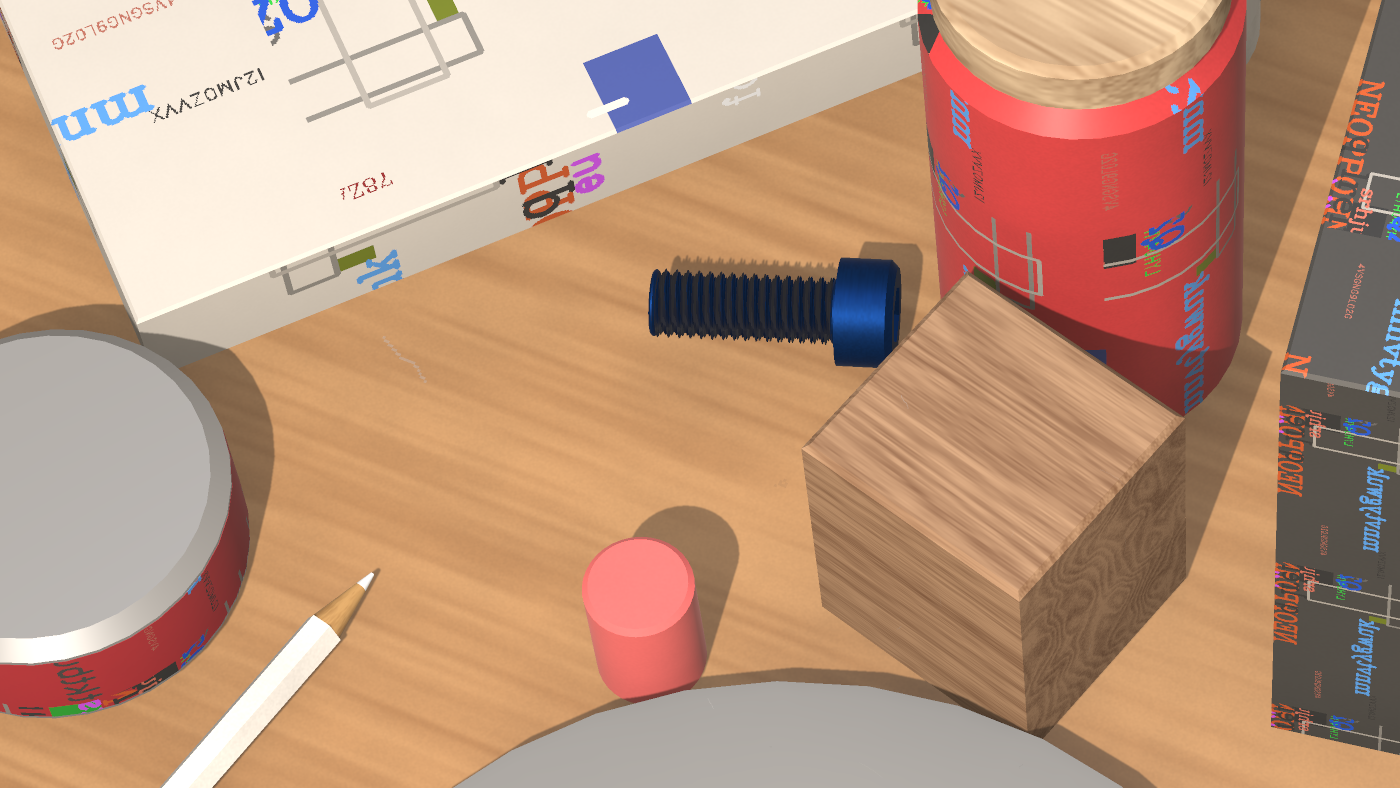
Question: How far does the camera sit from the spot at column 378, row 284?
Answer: The depth is 1228mm.

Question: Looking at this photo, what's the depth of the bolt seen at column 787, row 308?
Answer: It's roughly 1199mm from the lens.

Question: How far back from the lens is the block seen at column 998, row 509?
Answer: 1103mm.

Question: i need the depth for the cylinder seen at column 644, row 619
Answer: That's 1141mm.

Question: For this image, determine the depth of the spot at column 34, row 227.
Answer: 1247mm.

